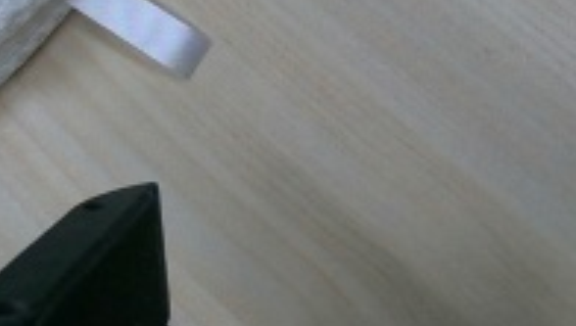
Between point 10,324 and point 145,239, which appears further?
point 145,239

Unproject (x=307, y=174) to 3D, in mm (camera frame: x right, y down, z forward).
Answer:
(4, 3, 135)

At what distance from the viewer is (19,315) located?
65 millimetres

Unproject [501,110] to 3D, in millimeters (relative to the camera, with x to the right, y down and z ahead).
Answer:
(44, -11, 128)

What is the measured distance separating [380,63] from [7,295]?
0.089m

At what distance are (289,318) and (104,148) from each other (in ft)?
0.180

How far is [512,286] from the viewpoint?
4.85 inches

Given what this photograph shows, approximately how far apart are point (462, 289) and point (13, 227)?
0.321 feet

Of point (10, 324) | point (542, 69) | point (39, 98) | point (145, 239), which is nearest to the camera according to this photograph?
point (10, 324)

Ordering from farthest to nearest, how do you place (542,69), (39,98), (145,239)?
(39,98), (542,69), (145,239)

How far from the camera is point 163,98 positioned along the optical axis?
0.143m

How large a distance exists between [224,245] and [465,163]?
0.053m

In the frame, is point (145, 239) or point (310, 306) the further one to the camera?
point (310, 306)

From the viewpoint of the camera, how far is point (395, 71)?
13.4 cm

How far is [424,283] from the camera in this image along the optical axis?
0.127 metres

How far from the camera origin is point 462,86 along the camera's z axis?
0.130 m

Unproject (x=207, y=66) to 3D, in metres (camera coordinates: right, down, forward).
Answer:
(-0.017, -0.021, 0.142)

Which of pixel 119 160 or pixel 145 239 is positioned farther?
pixel 119 160

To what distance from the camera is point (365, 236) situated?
131mm

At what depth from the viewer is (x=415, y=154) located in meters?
0.131

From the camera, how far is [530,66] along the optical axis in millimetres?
128

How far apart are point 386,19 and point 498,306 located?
6.4cm

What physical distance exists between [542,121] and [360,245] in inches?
1.77
